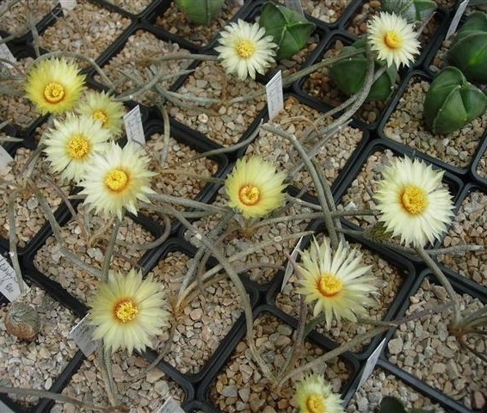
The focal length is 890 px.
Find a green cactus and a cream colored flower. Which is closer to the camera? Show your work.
Green cactus: pixel (358, 72), depth ≈ 64.7 cm
Cream colored flower: pixel (335, 281), depth ≈ 49.0 cm
Compare the depths: 49.0 < 64.7
Closer to the camera: cream colored flower
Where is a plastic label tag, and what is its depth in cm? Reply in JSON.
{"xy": [371, 364], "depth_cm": 54.2}
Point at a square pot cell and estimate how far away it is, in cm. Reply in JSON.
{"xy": [376, 311], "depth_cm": 58.5}
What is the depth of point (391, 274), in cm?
60.2
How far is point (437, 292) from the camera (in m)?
0.59
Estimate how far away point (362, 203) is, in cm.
62.9
